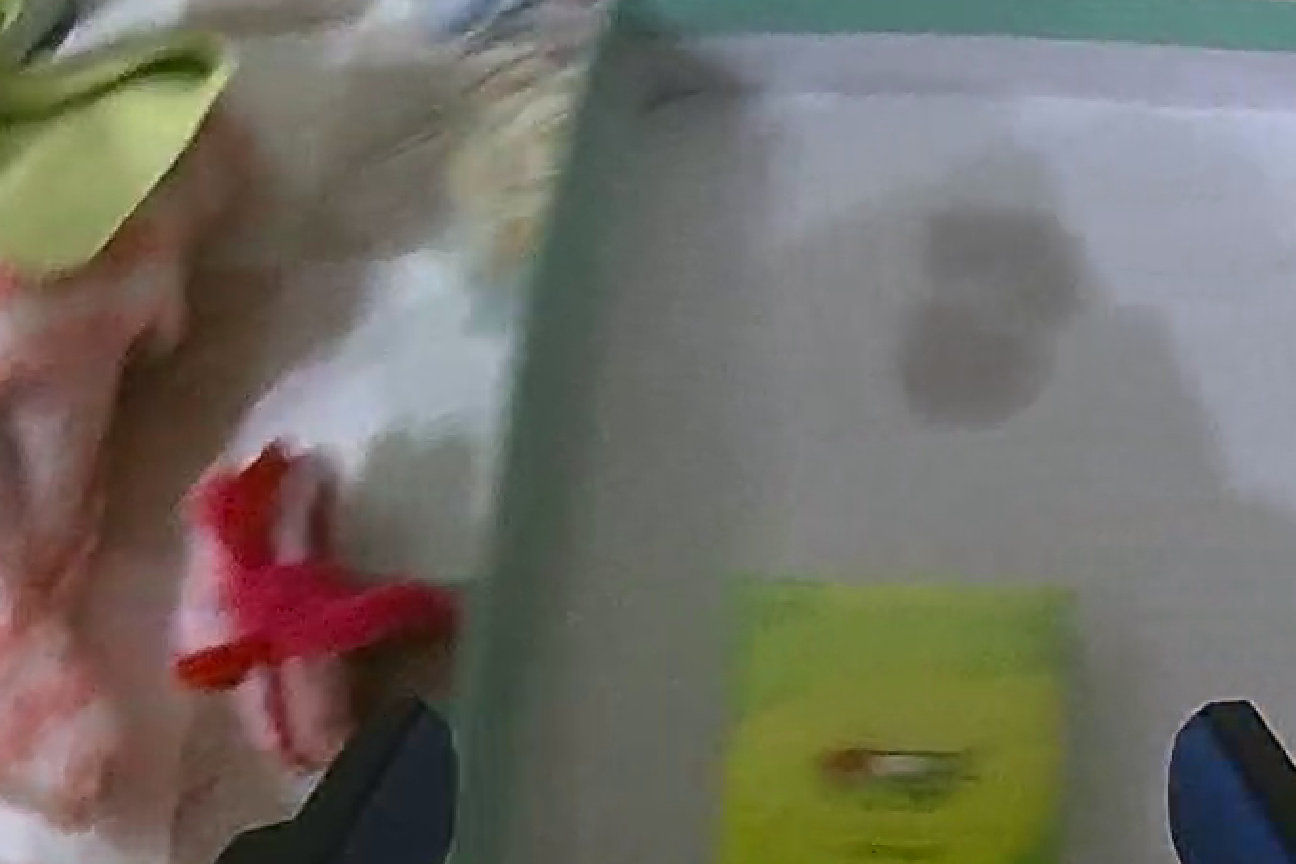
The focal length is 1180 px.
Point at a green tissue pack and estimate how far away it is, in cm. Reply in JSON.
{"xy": [901, 718], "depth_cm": 15.3}
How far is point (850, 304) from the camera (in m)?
0.21
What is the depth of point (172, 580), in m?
0.20
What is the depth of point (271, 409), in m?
0.21
